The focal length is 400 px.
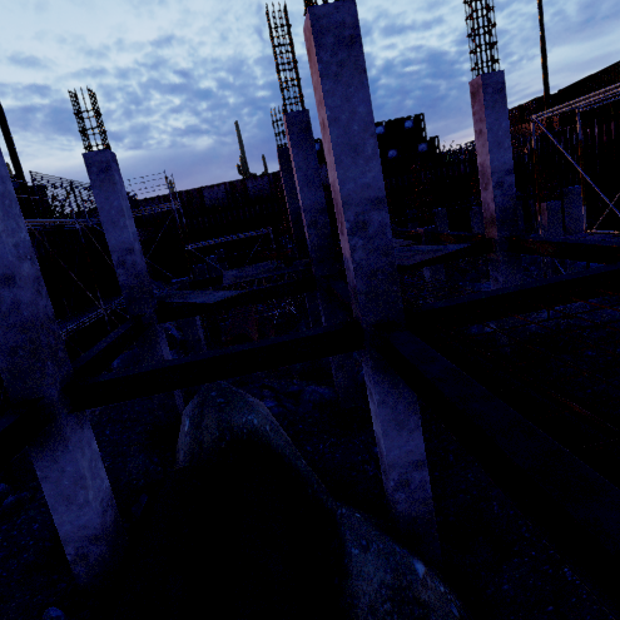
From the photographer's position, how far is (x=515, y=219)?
10915 millimetres

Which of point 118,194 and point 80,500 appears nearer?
point 80,500

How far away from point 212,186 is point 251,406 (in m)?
31.2

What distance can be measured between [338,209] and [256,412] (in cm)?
415

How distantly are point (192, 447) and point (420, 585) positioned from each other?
4.49 m

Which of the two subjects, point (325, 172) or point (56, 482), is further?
point (325, 172)

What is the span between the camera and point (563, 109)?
11384 mm

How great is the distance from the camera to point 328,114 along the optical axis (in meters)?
5.07

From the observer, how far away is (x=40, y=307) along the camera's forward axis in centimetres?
546

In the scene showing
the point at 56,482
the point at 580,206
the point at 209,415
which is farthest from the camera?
the point at 580,206

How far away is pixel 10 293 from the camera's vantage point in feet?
16.6

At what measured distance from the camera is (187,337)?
51.1 feet

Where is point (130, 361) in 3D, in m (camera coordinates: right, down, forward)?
(-7.03, 1.98, 15.37)

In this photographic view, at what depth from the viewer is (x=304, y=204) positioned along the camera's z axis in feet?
33.3

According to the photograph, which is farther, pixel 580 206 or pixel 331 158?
pixel 580 206

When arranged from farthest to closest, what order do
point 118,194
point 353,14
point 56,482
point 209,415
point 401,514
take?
point 118,194 → point 209,415 → point 401,514 → point 56,482 → point 353,14

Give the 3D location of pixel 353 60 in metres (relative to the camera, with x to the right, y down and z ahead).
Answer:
(0.54, -3.16, 4.96)

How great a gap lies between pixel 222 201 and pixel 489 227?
2854cm

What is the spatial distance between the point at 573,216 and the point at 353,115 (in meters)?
21.4

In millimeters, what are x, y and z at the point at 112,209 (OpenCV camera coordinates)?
(-4936, -2497, 9591)

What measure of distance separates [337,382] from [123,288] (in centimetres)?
625

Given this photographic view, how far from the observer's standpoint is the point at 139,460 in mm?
10123

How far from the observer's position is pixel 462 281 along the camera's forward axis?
26451 mm
